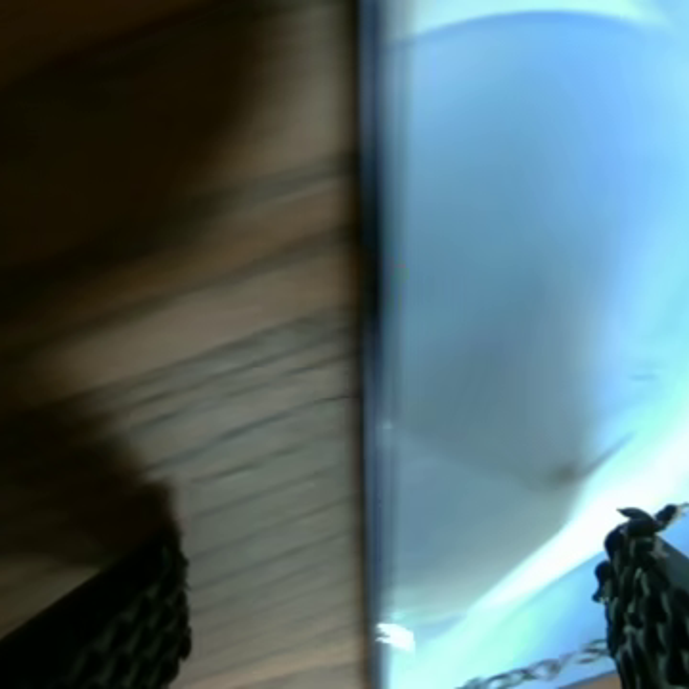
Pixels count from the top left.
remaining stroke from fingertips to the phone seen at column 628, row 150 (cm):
1.2
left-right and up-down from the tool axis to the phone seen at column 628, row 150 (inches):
right by 1.3, then up by 2.4
